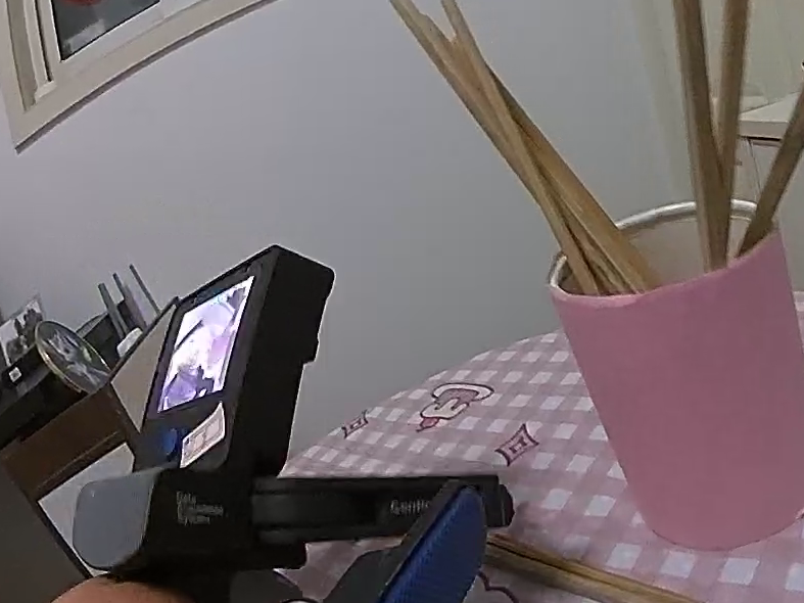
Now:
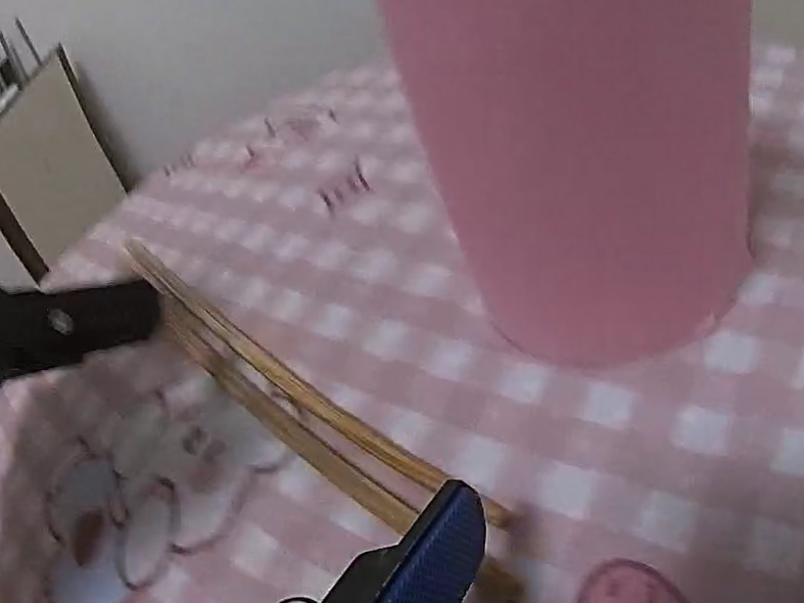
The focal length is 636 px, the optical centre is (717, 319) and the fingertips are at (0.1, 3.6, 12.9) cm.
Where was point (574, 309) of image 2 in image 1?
[710, 511]
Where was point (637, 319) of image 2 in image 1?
[754, 516]
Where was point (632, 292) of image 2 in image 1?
[748, 495]
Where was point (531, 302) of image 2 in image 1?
[680, 514]
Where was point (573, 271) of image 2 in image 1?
[708, 485]
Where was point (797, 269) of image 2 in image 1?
out of view
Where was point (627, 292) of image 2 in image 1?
[744, 495]
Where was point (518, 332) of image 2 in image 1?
[672, 534]
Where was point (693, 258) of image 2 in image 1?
[785, 468]
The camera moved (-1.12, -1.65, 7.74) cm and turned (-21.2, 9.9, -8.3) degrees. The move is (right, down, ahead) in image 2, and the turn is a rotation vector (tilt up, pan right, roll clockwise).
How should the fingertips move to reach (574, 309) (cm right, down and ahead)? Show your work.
Same point in image 1: (710, 511)
Lens distortion: too large to triangulate
Depth by eye: about 14.6 cm
Right of the camera = (x - centre x) * depth / focal length = (574 - 717) * 14.6 / 636 = -3.3 cm
Down from the camera = (y - centre y) * depth / focal length = (309 - 319) * 14.6 / 636 = -0.2 cm
Offset = (right, down, depth) - fingertips = (-3.3, -0.2, 14.6) - (0.1, 3.6, 12.9) = (-3.4, -3.8, 1.7) cm
Between the fingers? no
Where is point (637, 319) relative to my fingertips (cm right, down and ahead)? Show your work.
Same point in image 1: (754, 516)
Lens distortion: too large to triangulate
Depth by eye: about 15.1 cm
Right of the camera = (x - centre x) * depth / focal length = (637 - 717) * 15.1 / 636 = -1.9 cm
Down from the camera = (y - centre y) * depth / focal length = (319 - 319) * 15.1 / 636 = 0.0 cm
Offset = (right, down, depth) - fingertips = (-1.9, 0.0, 15.1) - (0.1, 3.6, 12.9) = (-2.0, -3.6, 2.2) cm
Between the fingers? no
